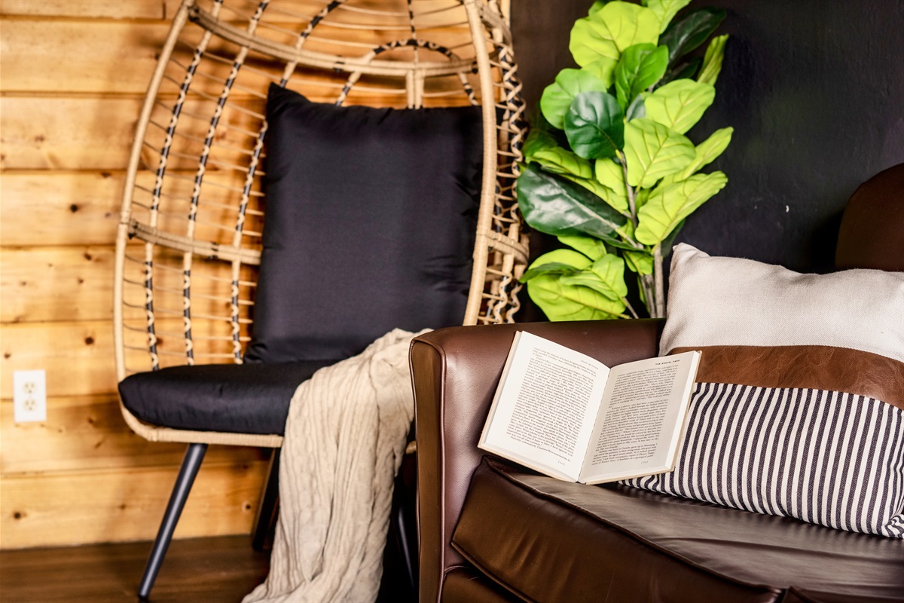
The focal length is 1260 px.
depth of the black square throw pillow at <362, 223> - 2.55 metres
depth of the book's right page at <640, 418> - 1.81 metres
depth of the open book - 1.89 metres
